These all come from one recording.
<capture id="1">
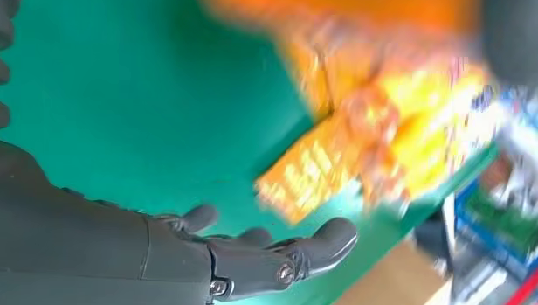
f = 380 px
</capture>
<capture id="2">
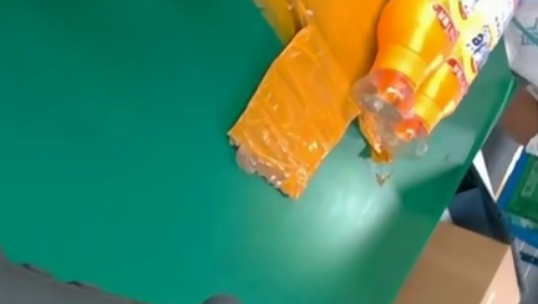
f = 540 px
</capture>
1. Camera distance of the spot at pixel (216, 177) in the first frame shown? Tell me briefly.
Maybe 37.9 cm.
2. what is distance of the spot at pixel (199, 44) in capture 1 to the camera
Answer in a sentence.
The depth is 29.1 cm.
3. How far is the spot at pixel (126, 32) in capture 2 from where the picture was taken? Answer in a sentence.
The spot at pixel (126, 32) in capture 2 sits about 36.6 cm away.
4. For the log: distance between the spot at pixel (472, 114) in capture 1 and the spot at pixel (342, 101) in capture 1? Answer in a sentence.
I'd say 17.4 cm.
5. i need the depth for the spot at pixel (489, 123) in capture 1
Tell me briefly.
Somewhere near 49.5 cm.
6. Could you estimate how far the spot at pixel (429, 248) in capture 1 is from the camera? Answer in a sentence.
The spot at pixel (429, 248) in capture 1 sits about 77.8 cm away.
